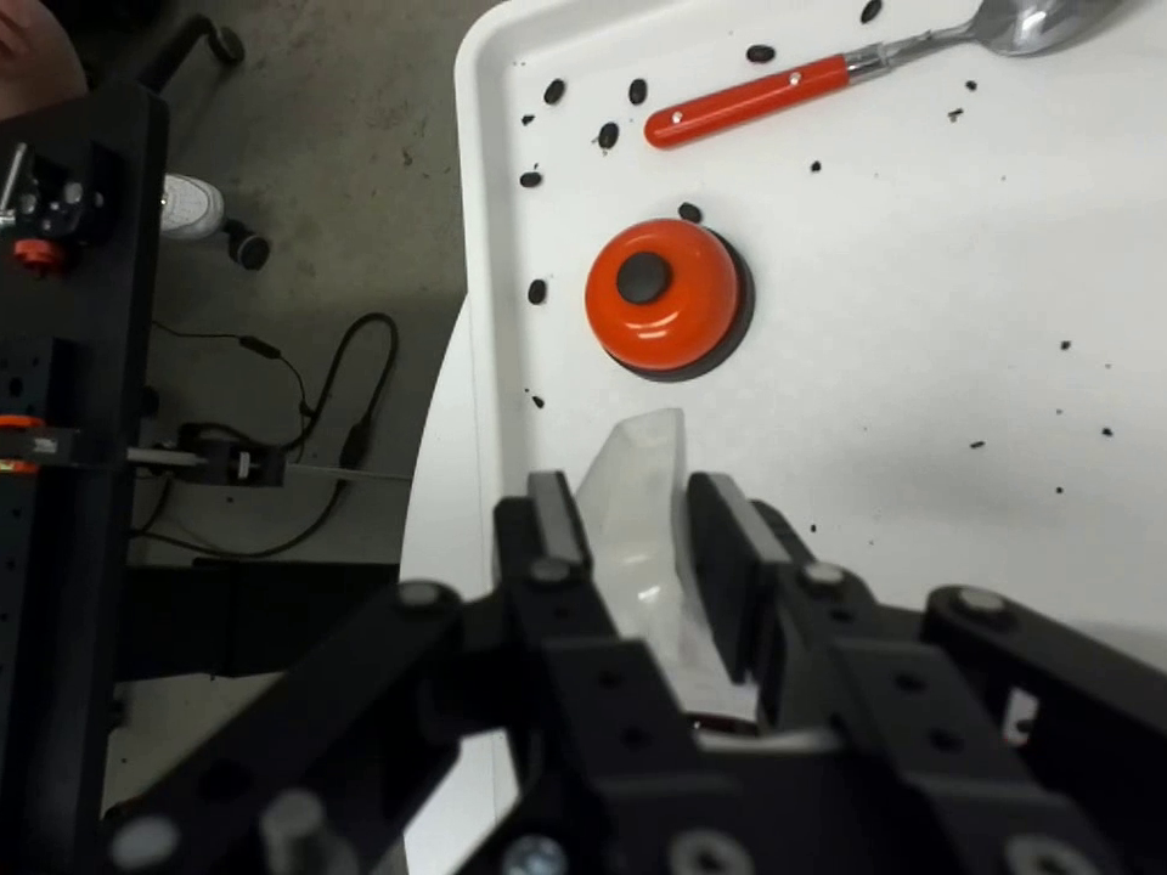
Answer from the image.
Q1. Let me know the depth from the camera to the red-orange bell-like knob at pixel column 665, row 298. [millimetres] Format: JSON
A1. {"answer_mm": 368}

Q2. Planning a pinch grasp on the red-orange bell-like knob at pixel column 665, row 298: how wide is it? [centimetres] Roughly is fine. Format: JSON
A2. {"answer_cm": 6}

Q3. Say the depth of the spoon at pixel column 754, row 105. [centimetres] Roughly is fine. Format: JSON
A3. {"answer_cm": 39}

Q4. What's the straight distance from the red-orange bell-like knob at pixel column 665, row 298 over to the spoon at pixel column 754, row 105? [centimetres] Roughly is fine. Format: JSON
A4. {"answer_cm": 10}

